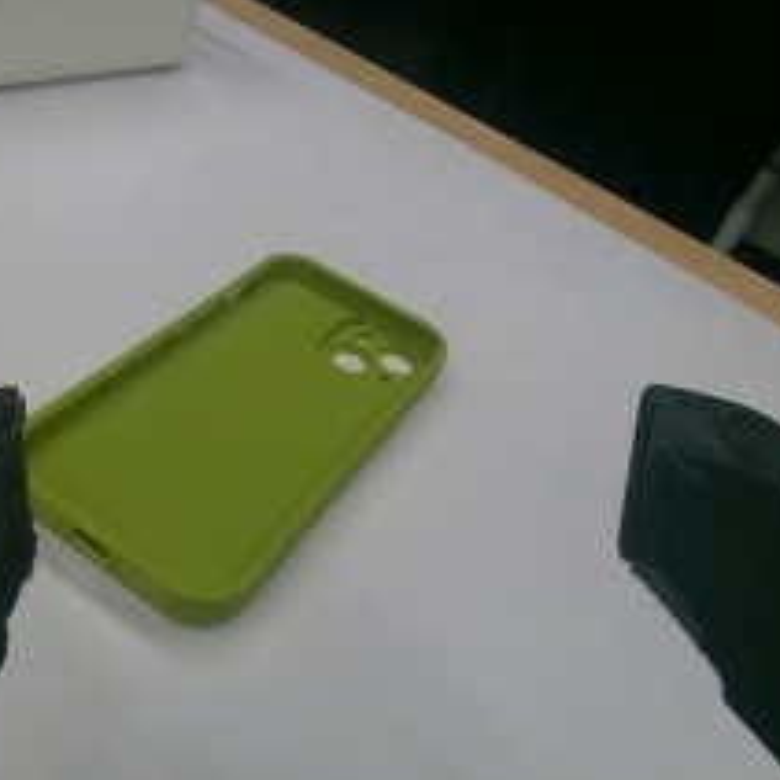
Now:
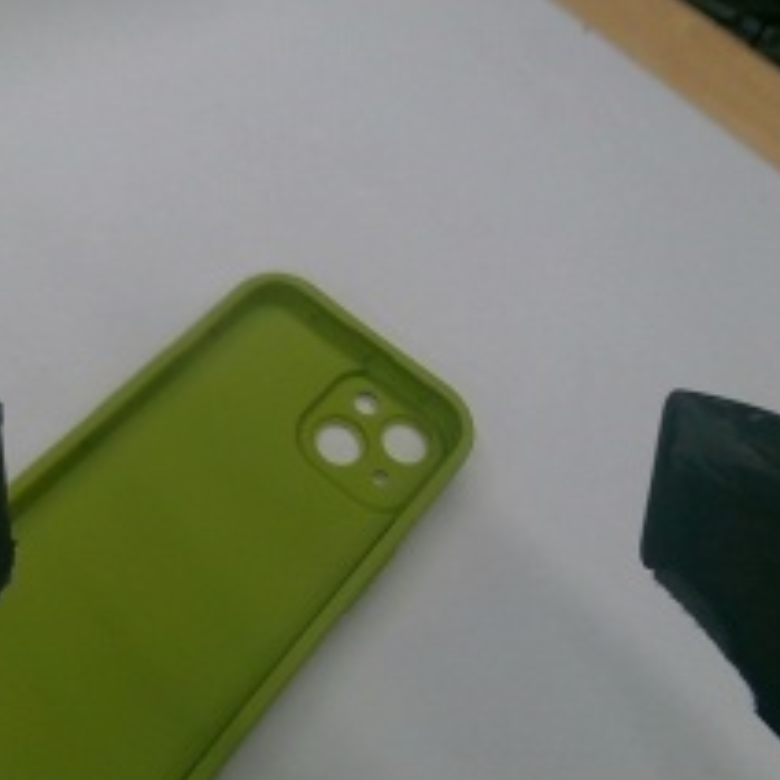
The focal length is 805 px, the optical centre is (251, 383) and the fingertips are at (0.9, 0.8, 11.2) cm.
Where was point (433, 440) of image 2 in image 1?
[416, 361]
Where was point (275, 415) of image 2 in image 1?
[296, 345]
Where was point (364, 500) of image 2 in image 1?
[370, 396]
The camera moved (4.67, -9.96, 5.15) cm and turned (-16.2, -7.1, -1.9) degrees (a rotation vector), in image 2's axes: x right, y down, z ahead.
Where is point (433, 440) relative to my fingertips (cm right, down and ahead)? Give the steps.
Same point in image 1: (416, 361)
Lens distortion: small
With the camera's turn undone = (416, 361) rotated by (16.2, 7.1, 1.9) degrees = (540, 128)
Parallax in y = 128 - 440 = -312 px
Pixels from centre = 128 - 383 = -255 px
Depth = (focal length * move down - pixels from centre * move ahead) / parallax = (805 * (-9.96) - (-255) * 5.15) / (-312) = (-8017.8 - (-1313.25)) / (-312) = -6704.55 / (-312) = 21.5 cm
Right of the camera = (x - centre x) * depth / focal length = (433 - 251) * 21.5 / 805 = 4.9 cm
Down from the camera = (y - centre y) * depth / focal length = (440 - 383) * 21.5 / 805 = 1.5 cm
From the fingertips = (right, down, depth) - fingertips = (4.9, 1.5, 21.5) - (0.9, 0.8, 11.2) = (4.0, 0.7, 10.3) cm
Between the fingers? no
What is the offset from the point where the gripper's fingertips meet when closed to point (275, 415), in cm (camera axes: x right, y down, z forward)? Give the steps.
Same point in image 1: (296, 345)
Lens distortion: small
With the camera's turn undone = (296, 345) rotated by (16.2, 7.1, 1.9) degrees = (409, 108)
Parallax in y = 108 - 415 = -307 px
Pixels from centre = 108 - 383 = -275 px
Depth = (focal length * move down - pixels from centre * move ahead) / parallax = (805 * (-9.96) - (-275) * 5.15) / (-307) = (-8017.8 - (-1416.25)) / (-307) = -6601.55 / (-307) = 21.5 cm
Right of the camera = (x - centre x) * depth / focal length = (275 - 251) * 21.5 / 805 = 0.6 cm
Down from the camera = (y - centre y) * depth / focal length = (415 - 383) * 21.5 / 805 = 0.9 cm
From the fingertips = (right, down, depth) - fingertips = (0.6, 0.9, 21.5) - (0.9, 0.8, 11.2) = (-0.3, 0.1, 10.3) cm
Between the fingers? no
